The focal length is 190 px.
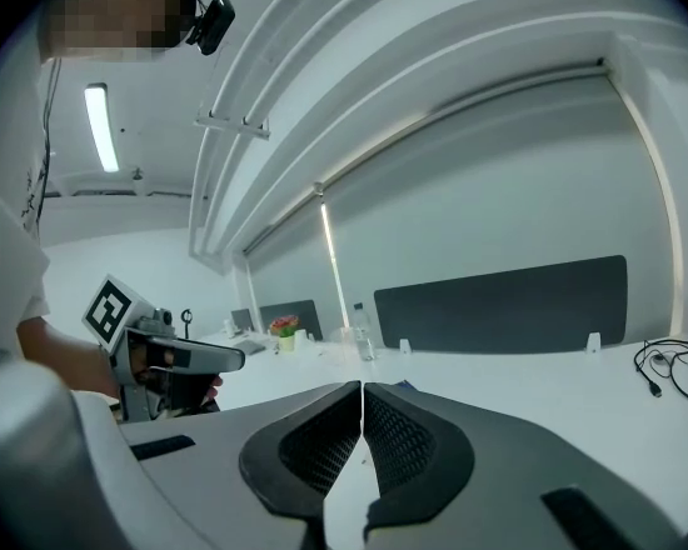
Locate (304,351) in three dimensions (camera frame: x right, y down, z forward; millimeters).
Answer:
(-205, 387, 911)

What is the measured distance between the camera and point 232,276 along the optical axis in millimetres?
2600

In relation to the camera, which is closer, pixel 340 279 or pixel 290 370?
pixel 290 370

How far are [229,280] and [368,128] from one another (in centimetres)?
279.5

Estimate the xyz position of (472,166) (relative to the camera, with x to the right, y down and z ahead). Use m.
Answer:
(0.520, -0.466, 0.639)

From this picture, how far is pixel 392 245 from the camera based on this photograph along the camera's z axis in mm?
965

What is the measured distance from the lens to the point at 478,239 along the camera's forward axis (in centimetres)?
66.2

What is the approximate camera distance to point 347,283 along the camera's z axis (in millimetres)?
1232

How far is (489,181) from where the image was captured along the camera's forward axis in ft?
1.970

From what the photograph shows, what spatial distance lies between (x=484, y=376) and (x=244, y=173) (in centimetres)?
188.5

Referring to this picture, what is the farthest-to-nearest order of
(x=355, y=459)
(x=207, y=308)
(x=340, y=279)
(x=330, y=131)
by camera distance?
(x=207, y=308) → (x=340, y=279) → (x=330, y=131) → (x=355, y=459)

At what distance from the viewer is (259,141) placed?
43.82 inches

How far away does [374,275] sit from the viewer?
106.9 cm

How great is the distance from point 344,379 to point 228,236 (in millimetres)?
2577

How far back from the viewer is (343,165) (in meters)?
1.138

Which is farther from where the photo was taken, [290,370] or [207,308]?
[207,308]

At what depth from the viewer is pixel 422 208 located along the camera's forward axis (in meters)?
0.826

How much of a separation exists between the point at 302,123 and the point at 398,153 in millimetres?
573

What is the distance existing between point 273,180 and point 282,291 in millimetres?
1037

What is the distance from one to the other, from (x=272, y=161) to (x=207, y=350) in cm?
142.4

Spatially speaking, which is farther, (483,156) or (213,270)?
(213,270)

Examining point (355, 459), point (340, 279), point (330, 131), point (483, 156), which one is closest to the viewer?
point (355, 459)

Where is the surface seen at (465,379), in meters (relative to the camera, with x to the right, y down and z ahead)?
(0.309, 0.265, 0.383)
